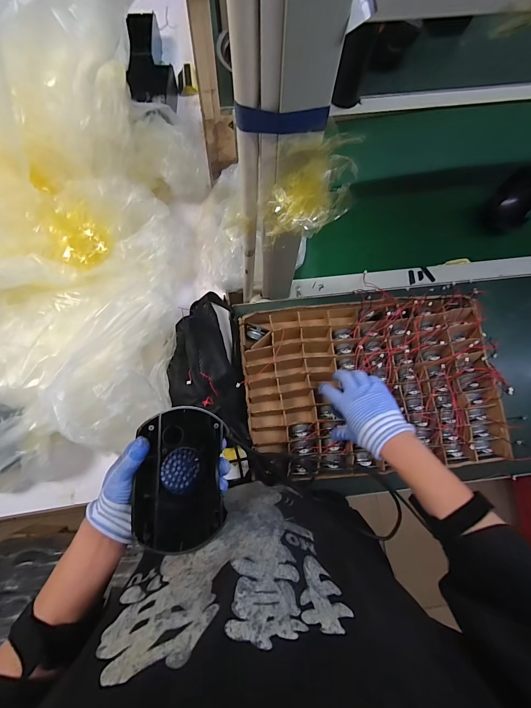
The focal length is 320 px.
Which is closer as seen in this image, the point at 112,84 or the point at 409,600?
the point at 409,600

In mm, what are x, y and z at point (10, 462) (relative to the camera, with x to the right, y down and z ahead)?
(-398, 169, 500)

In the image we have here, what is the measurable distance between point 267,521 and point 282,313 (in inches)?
15.19

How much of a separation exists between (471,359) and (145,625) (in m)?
0.652

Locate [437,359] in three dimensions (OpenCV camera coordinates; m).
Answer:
(0.326, 0.010, 0.606)

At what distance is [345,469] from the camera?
575mm

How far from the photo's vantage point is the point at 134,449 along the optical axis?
31.6 cm

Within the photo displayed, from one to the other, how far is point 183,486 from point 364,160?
2.976ft

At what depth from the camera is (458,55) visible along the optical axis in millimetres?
835

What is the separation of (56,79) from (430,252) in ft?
2.693

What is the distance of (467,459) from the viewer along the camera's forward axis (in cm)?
58.2

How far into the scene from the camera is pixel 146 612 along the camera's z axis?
10.09 inches

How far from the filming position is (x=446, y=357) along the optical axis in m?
0.602

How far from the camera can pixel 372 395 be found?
47.2 cm

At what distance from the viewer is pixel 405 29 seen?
2.246 feet

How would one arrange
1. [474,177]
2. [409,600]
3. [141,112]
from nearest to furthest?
[409,600]
[141,112]
[474,177]

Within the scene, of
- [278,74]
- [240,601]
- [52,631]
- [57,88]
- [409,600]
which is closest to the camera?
[278,74]

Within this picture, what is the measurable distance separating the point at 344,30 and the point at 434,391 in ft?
1.818

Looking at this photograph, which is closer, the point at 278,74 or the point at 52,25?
the point at 278,74

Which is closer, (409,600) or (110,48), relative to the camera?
(409,600)

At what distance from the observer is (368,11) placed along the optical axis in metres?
0.195

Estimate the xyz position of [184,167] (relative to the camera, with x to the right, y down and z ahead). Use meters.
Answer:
(-0.162, -0.373, 0.642)

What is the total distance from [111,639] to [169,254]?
1.817 ft
